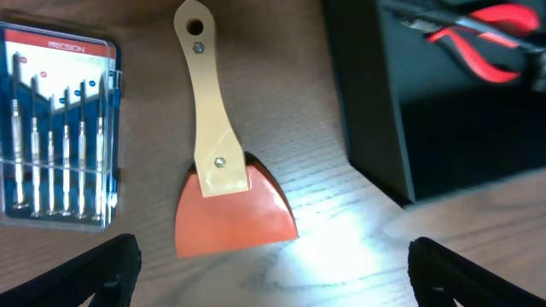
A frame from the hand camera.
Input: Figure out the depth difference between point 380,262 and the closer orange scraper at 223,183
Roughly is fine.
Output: About 5 cm.
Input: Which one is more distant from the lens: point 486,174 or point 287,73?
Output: Point 287,73.
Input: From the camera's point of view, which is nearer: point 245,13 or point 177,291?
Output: Point 245,13.
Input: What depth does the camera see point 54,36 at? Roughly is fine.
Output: About 17 cm.
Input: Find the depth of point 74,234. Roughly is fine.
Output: About 21 cm.
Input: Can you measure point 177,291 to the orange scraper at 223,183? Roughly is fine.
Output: About 11 cm.
